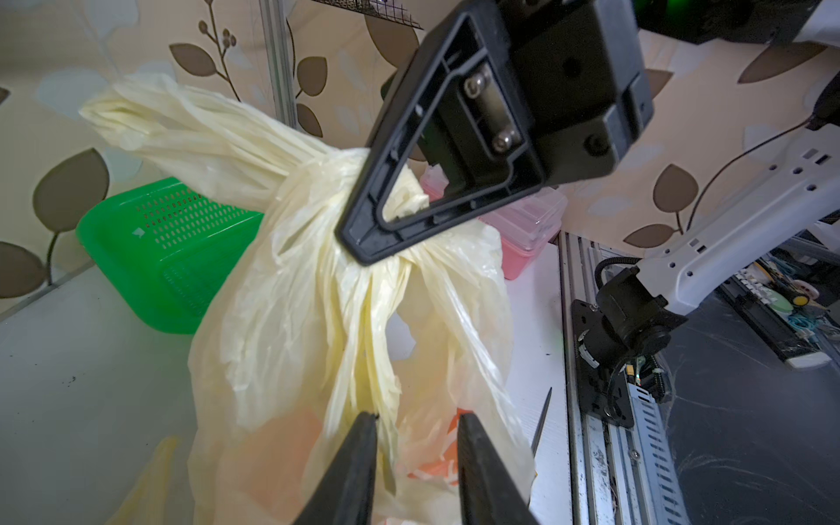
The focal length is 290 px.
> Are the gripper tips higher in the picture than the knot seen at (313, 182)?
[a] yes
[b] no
b
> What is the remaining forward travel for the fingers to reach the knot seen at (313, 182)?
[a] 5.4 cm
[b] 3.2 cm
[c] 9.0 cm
b
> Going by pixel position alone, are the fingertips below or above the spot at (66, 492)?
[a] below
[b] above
b
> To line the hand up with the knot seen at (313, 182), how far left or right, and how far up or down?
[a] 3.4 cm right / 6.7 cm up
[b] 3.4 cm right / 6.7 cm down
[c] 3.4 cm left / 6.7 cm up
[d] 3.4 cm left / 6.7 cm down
c
